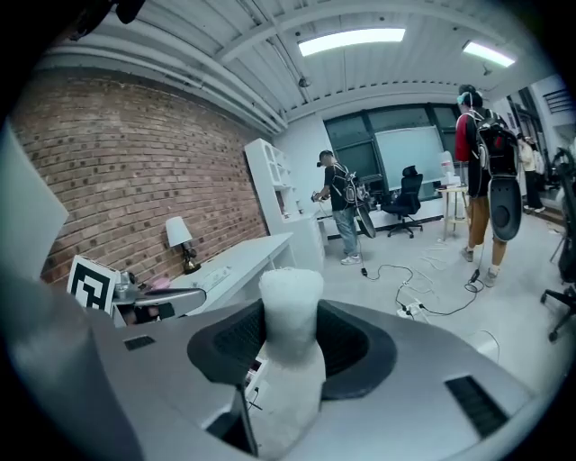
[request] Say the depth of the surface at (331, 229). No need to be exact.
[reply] 2.9 m.
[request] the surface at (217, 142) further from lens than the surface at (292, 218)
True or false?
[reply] False.
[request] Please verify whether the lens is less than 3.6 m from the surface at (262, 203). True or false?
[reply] True.
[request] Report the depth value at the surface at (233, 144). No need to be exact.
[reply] 1.6 m.
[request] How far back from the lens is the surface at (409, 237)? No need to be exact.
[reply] 1.9 m.
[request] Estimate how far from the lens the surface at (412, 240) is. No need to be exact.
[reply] 1.7 m.
